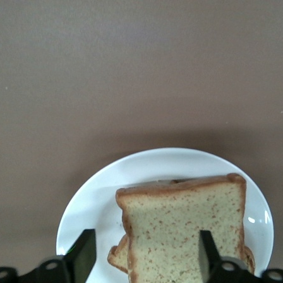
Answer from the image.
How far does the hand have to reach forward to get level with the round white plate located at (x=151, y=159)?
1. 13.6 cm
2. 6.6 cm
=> 2.
